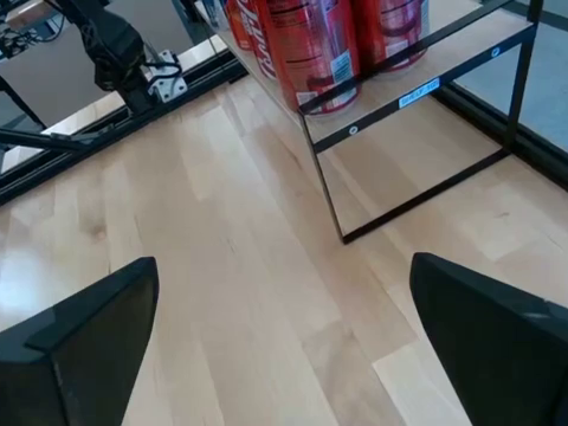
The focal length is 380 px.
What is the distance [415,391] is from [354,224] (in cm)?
17.5

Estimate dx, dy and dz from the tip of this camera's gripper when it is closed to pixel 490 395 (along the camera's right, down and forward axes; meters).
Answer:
(0.042, 0.018, -0.029)

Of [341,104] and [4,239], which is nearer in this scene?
[341,104]

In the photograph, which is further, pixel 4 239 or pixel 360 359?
pixel 4 239

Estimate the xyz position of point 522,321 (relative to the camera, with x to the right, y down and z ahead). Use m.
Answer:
(0.042, 0.019, 0.073)

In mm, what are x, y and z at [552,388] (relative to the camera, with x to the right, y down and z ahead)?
(44, 29, 68)

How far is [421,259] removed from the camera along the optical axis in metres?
0.107

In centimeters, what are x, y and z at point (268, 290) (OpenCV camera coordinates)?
(-1.8, 8.2, 41.1)

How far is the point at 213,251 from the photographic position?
46.3cm

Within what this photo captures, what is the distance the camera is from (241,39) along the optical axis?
0.405 meters

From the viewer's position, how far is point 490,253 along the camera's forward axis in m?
0.372

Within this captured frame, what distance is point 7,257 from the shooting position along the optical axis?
1.882ft

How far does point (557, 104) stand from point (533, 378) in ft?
6.014

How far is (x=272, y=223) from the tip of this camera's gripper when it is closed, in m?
0.355

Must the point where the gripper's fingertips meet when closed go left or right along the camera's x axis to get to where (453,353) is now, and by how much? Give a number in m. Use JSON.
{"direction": "right", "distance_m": 0.039}

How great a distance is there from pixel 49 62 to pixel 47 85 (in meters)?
0.126

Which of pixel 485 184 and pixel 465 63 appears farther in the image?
pixel 485 184

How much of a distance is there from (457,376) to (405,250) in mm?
317

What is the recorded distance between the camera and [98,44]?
0.558m

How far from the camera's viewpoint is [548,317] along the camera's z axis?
2.95 inches

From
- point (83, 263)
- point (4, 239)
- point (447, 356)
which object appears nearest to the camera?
point (447, 356)

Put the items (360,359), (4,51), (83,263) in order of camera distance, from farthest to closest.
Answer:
(4,51) > (83,263) > (360,359)

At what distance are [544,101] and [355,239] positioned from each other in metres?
1.560

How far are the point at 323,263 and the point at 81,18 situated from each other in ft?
1.652

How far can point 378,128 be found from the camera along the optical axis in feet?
1.673

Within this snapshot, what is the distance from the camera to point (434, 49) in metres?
0.332

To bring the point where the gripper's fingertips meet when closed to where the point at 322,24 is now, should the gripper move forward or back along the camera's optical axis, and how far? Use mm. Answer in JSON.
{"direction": "forward", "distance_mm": 151}
